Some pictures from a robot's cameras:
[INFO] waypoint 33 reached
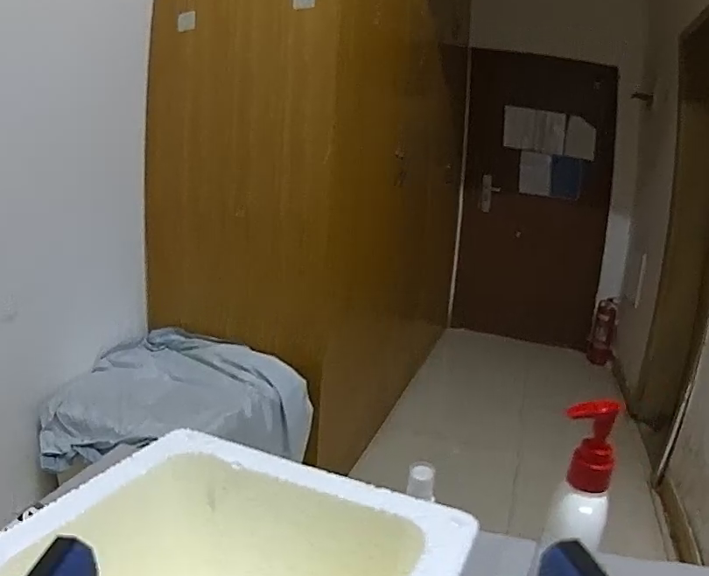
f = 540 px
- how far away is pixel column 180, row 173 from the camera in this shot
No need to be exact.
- It's about 5 feet away.
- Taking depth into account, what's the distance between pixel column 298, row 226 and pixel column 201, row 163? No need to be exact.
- About 1 foot, straight-line.
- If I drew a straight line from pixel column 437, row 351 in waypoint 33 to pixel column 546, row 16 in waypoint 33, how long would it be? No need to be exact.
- roughly 8 feet
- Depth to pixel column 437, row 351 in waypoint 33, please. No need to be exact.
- I'd estimate 11 feet.
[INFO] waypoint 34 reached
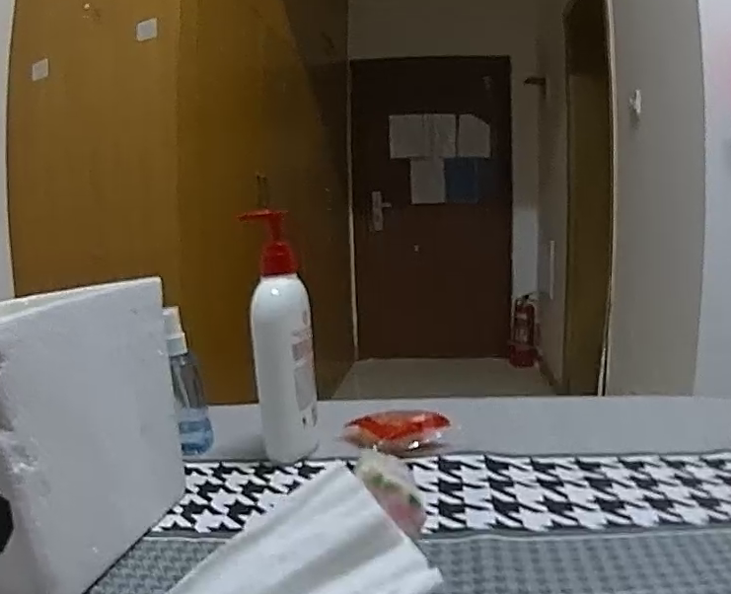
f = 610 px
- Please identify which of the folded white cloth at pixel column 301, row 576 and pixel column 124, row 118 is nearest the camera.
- The folded white cloth at pixel column 301, row 576 is nearer.
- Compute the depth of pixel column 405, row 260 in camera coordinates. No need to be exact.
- Looks like 13 feet.
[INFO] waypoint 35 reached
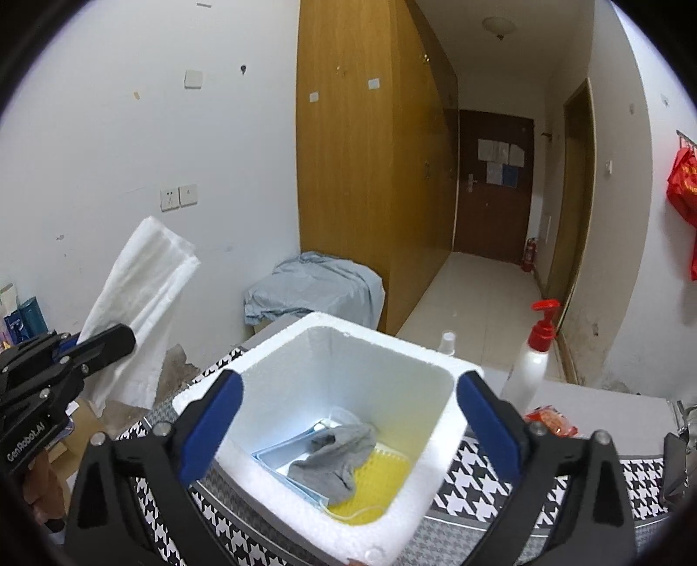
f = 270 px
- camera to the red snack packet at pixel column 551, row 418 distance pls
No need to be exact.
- Looks like 1 foot.
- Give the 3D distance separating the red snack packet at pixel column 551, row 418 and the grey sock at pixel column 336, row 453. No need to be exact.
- Approximately 1 foot.
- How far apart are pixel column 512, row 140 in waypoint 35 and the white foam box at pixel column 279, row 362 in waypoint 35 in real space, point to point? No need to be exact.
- Approximately 12 feet.
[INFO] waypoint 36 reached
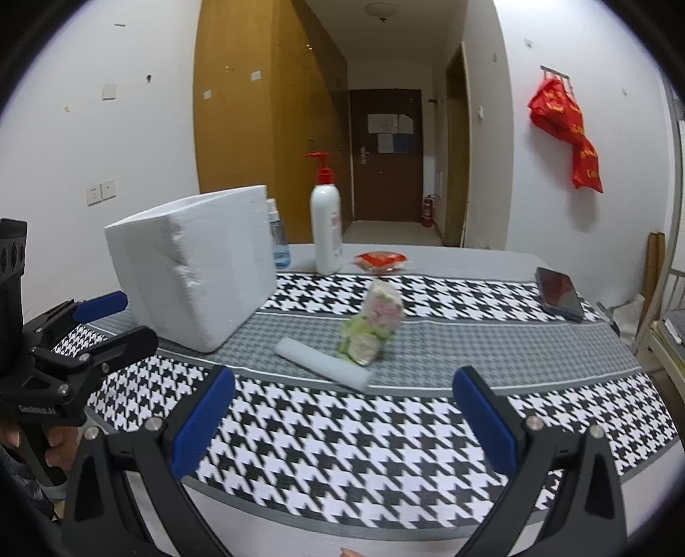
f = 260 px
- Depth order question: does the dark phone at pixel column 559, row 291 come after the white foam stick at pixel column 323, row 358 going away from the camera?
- Yep
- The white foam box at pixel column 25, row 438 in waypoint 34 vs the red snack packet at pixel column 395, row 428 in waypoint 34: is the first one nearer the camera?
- Yep
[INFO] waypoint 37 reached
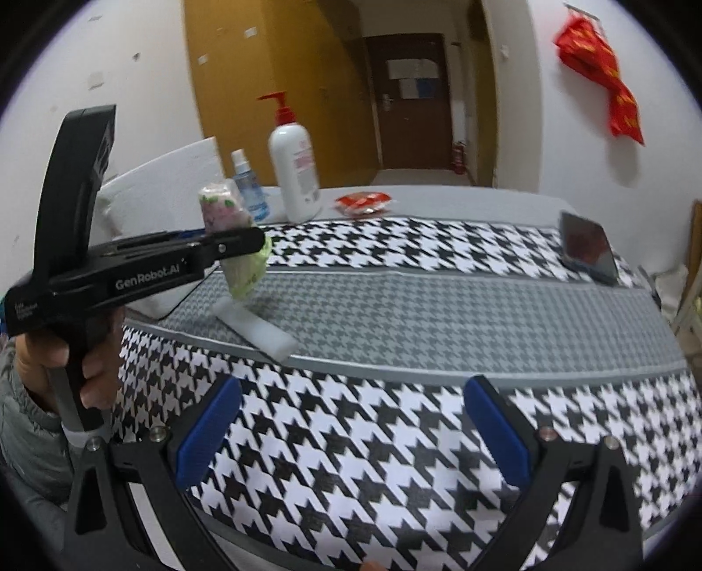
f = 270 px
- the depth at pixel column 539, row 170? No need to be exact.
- It's about 3 feet away.
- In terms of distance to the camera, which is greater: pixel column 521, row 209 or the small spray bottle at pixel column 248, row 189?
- It would be the small spray bottle at pixel column 248, row 189.
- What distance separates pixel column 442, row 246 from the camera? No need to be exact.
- I'd say 1 foot.
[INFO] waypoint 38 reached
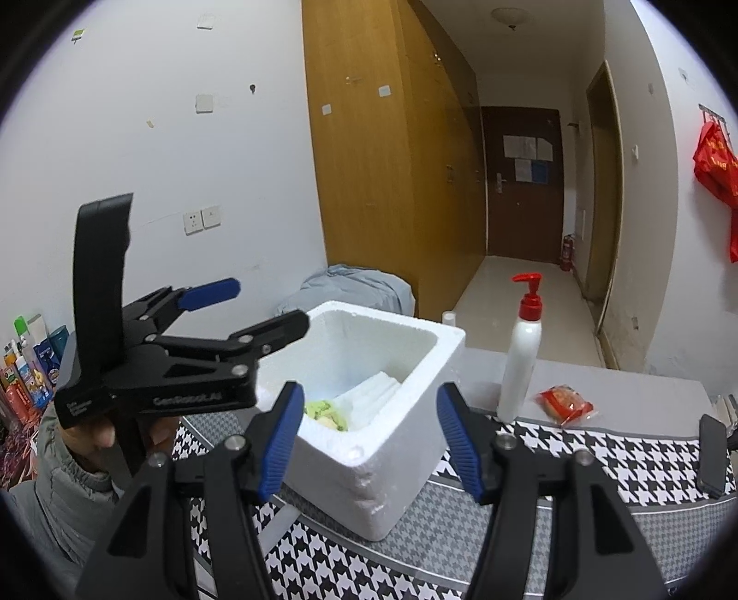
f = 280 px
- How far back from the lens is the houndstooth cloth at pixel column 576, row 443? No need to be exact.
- It's about 1 foot away.
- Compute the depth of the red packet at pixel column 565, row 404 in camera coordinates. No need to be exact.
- Maybe 1 foot.
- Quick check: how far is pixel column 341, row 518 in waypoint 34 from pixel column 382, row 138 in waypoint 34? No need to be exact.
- I get 13 feet.
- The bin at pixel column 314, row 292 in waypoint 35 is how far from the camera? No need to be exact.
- Roughly 4 feet.
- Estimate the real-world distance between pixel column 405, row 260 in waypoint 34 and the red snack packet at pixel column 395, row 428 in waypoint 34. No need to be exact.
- 12 feet
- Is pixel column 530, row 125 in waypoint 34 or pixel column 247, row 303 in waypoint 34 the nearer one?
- Pretty sure it's pixel column 247, row 303 in waypoint 34.
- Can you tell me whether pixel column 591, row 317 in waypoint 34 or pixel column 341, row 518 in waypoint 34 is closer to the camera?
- That's pixel column 341, row 518 in waypoint 34.
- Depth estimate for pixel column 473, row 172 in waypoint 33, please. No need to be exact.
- It's roughly 12 feet from the lens.
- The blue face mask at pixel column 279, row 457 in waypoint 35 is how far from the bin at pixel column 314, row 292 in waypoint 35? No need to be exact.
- That's roughly 3 feet.
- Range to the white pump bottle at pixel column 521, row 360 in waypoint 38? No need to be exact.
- Estimated at 1 foot.
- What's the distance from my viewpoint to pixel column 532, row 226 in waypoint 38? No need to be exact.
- Roughly 10 feet from the viewpoint.
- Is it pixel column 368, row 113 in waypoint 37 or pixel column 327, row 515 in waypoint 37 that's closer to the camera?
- Pixel column 327, row 515 in waypoint 37, it seems.
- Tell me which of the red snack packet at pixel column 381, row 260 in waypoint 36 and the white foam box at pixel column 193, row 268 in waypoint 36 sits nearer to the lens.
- The closer one is the white foam box.
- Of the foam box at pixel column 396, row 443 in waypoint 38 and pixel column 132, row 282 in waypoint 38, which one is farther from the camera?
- The more distant is pixel column 132, row 282 in waypoint 38.
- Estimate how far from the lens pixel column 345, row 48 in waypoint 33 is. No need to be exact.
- Roughly 4 feet.
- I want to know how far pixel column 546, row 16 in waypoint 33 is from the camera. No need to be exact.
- Roughly 11 feet from the viewpoint.
